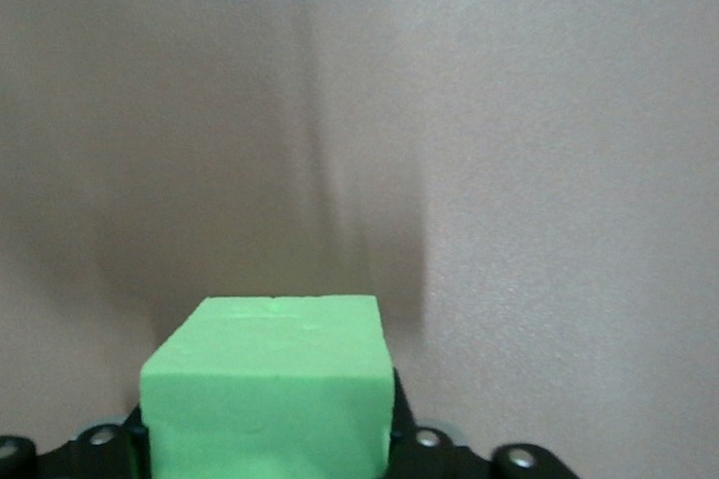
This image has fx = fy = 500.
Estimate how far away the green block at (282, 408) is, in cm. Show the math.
Physical size ≈ 5.8 cm
Edges: (143, 408), (392, 408)
Size in the image = 392 − 143 = 249 px
Depth = focal length × physical size ÷ size in the image = 500 × 5.8 ÷ 249 = 11.6 cm
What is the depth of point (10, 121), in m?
0.168
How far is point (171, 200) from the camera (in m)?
0.167
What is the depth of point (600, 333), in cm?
16.1
